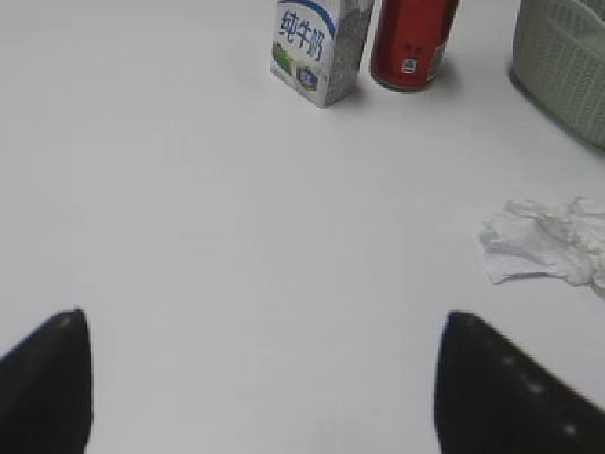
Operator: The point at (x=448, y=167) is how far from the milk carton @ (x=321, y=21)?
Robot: 0.135 meters
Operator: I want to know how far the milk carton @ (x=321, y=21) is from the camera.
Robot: 0.458 meters
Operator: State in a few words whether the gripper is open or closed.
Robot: It is open.
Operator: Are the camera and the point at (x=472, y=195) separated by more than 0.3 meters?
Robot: yes
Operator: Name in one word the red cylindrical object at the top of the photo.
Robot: Can
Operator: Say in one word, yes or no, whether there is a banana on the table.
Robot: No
